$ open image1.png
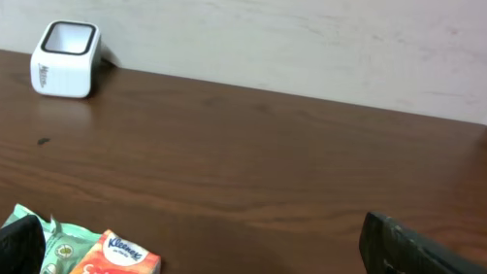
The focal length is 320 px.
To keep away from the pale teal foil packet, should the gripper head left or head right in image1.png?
right
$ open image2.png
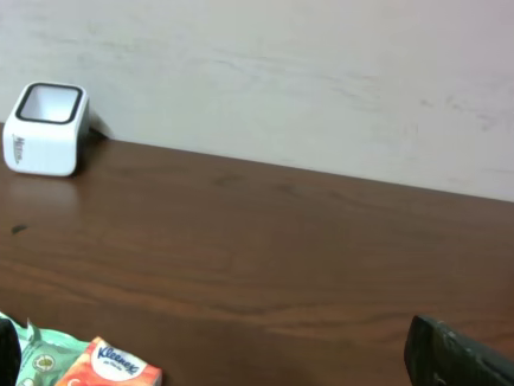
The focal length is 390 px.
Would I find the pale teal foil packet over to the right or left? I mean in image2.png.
left
